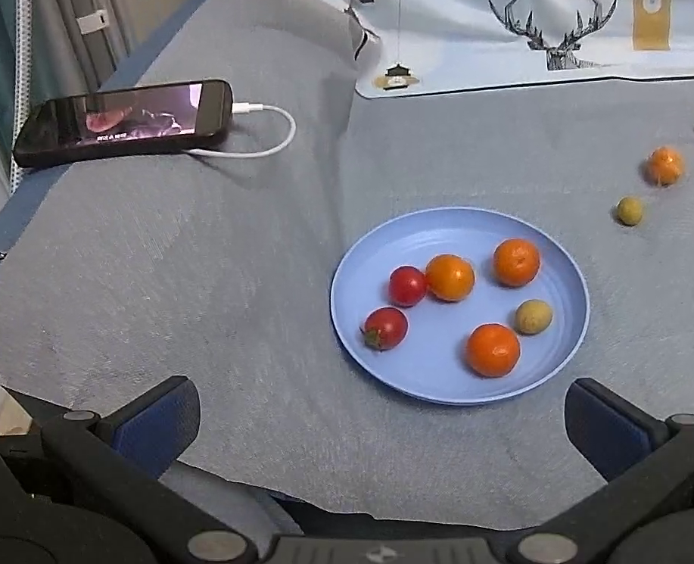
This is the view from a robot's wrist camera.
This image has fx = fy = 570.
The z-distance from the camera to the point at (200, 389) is 303 mm.
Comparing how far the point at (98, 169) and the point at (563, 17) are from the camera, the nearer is the point at (98, 169).
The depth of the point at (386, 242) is 490 mm.
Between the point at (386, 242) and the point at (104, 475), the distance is 423 mm.
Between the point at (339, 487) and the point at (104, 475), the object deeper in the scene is the point at (339, 487).
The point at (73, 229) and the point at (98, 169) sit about 57 mm from each other.
